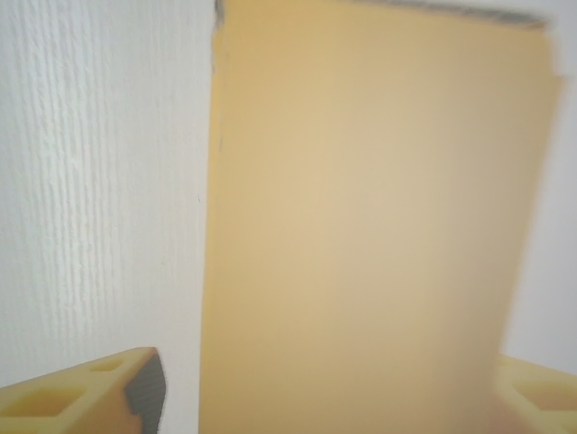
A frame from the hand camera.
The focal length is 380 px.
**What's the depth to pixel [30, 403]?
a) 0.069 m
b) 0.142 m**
a

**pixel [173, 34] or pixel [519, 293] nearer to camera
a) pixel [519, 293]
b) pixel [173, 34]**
b

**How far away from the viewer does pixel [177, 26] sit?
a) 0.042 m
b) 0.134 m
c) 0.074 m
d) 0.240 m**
b

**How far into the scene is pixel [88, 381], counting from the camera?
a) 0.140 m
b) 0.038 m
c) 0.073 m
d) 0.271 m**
c

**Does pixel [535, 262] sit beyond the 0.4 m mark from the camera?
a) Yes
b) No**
b

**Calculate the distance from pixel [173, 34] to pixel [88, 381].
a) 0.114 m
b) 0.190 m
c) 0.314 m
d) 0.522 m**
a

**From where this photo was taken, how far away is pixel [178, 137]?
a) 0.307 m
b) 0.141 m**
b

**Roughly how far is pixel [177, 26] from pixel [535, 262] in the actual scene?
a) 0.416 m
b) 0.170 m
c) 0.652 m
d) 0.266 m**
b

